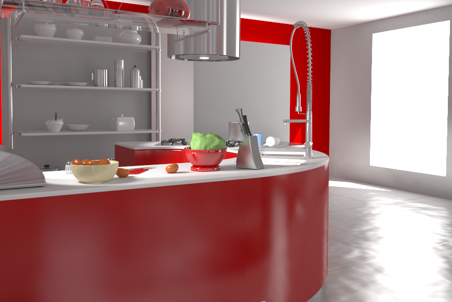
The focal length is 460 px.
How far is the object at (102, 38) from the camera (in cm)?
543.8
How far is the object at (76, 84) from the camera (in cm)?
520.3
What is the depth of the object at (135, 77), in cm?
553.6
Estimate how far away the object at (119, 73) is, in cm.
548.0
